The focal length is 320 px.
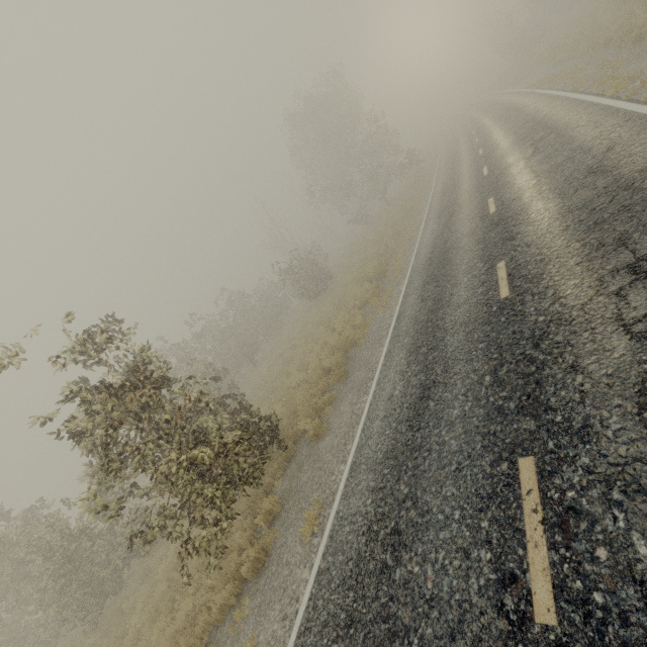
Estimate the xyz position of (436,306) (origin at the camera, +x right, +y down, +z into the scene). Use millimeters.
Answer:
(2934, -434, 8422)

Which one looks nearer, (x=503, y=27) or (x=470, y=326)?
(x=470, y=326)

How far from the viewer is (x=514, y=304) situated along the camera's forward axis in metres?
5.86

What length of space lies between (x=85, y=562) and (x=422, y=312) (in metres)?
14.4

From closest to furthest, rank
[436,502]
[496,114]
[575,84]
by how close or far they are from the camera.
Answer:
[436,502] < [575,84] < [496,114]

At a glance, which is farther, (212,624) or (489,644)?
(212,624)

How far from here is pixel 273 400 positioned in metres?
15.4

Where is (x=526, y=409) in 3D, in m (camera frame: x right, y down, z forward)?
(2.58, 1.10, 4.12)

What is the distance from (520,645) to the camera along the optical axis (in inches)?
103

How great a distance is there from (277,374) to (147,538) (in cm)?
1248

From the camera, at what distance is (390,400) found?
698cm

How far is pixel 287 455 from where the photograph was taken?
9.59 m

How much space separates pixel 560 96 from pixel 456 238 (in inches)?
360

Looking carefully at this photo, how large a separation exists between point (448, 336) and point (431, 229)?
9.19 metres

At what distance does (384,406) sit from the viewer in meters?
7.02

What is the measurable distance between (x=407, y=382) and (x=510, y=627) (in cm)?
438

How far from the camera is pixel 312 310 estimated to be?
23781mm

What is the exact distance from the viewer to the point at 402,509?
4.59 metres

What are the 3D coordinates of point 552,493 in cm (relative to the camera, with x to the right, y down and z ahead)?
(228, 169, 322)

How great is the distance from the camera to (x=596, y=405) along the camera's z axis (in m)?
3.49

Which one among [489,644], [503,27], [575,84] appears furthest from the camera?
[503,27]
